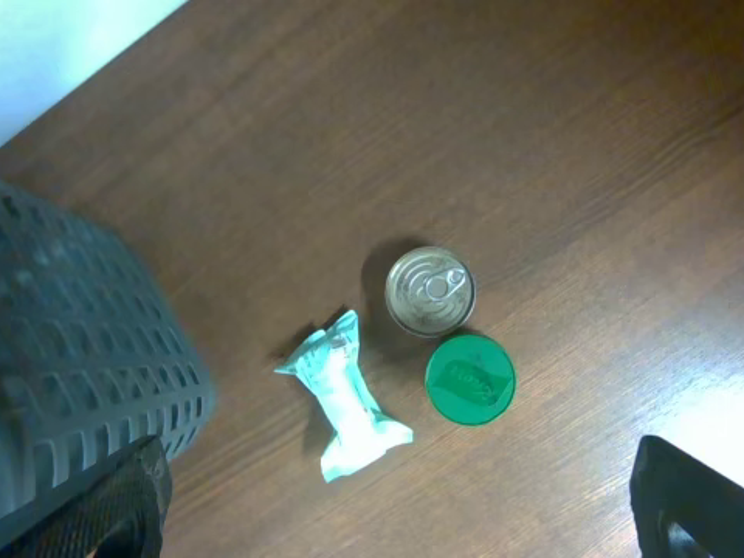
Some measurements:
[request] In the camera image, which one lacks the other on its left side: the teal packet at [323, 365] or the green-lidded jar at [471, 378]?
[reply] the teal packet
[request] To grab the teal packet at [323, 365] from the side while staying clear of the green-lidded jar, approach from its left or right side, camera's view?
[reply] left
